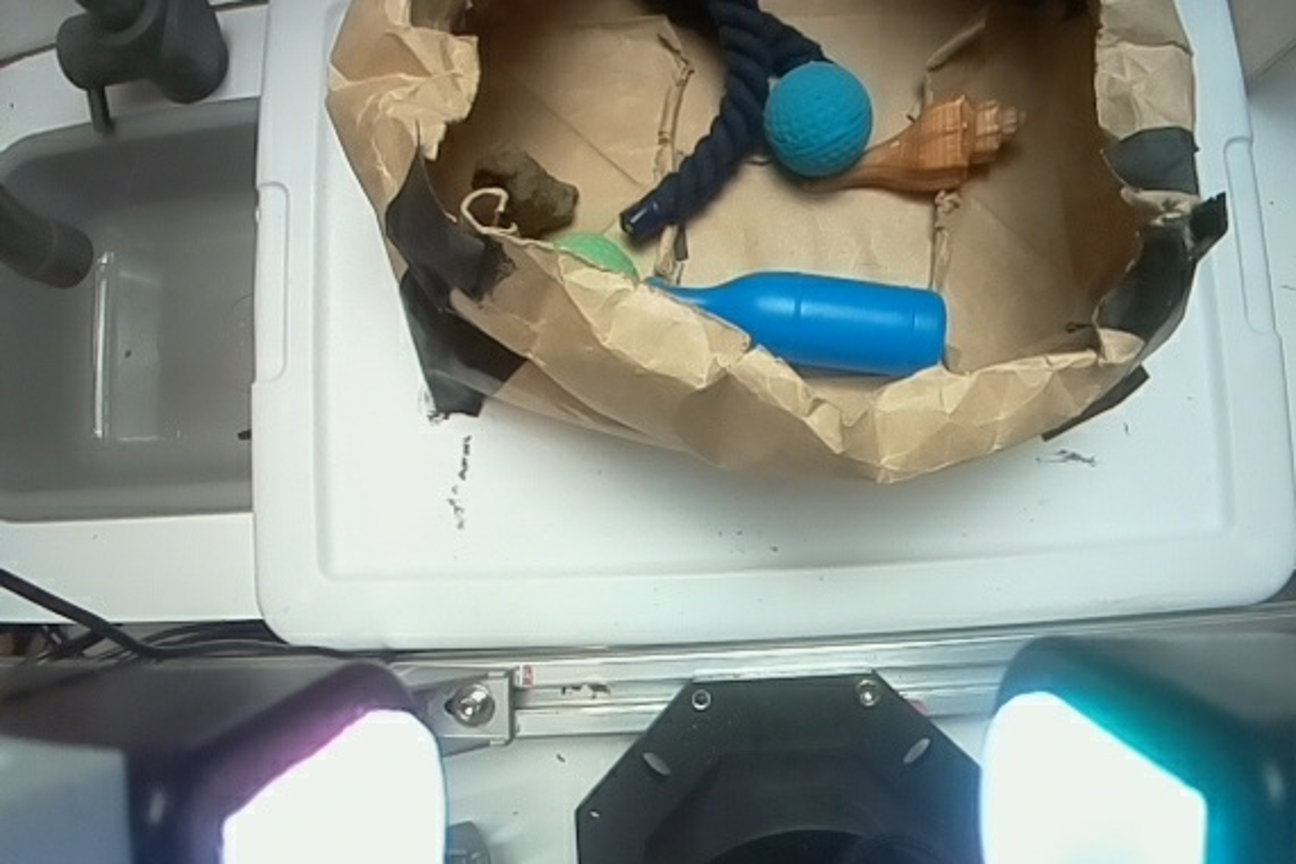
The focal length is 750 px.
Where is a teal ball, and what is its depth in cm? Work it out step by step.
Location: (820, 105)
Edges: (818, 62), (818, 178)
Apparent size = 178 − 62 = 116 px
True size ≈ 4.3 cm
Depth = focal length × true size / apparent size = 750 × 4.3 / 116 = 27.8 cm
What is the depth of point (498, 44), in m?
0.31
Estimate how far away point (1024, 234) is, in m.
0.30
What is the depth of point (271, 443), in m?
0.30
